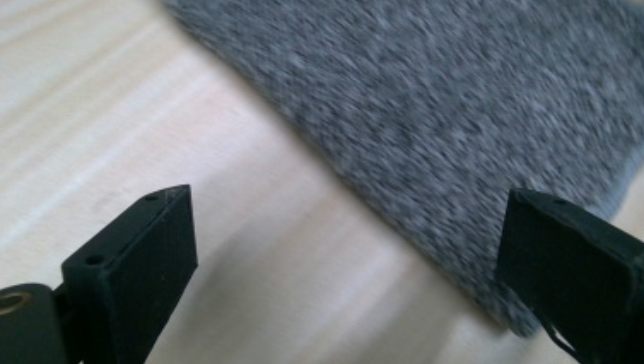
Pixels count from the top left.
The towel at column 465, row 91 is less than 0.097 m from camera, true?
1. Yes 2. No
Answer: 2.
Is point column 477, row 219 nearer the camera than point column 433, row 76, or is it the reverse?
1. point column 477, row 219 2. point column 433, row 76
Answer: 1.
Point column 253, row 50 is it farther from camera than point column 294, row 296?
1. Yes 2. No
Answer: 1.
